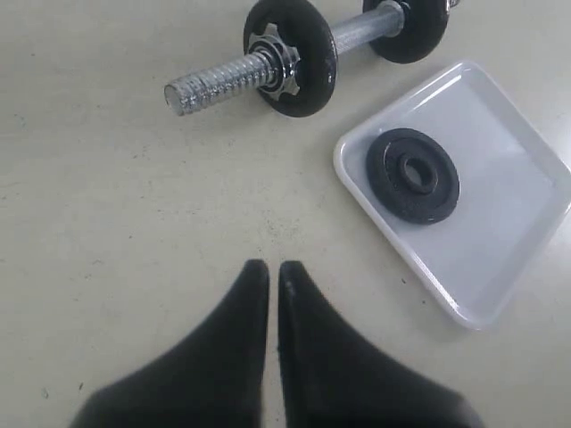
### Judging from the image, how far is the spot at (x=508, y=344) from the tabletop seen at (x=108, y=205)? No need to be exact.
331 mm

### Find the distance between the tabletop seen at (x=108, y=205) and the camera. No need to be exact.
295 mm

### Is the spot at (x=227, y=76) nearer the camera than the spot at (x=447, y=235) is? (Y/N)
Y

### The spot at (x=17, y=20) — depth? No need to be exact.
331 mm

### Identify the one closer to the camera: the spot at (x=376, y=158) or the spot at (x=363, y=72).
the spot at (x=376, y=158)

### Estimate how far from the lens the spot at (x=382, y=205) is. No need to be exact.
378 mm

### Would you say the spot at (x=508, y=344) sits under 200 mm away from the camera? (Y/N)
N

